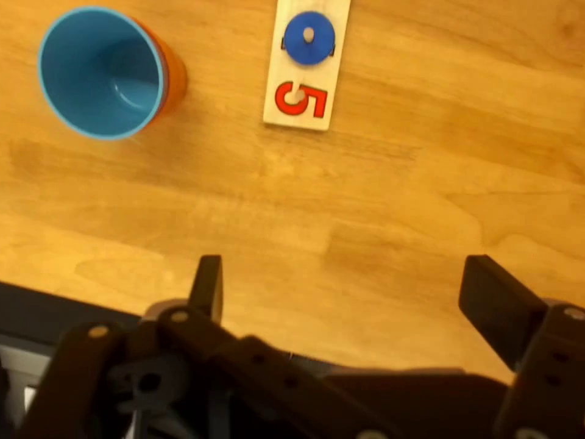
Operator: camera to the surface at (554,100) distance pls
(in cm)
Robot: 36.6 centimeters
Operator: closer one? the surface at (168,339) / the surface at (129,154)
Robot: the surface at (168,339)
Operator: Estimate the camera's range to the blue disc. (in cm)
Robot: 34.1 centimeters
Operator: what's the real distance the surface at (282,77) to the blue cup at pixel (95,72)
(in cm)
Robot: 14.5 centimeters
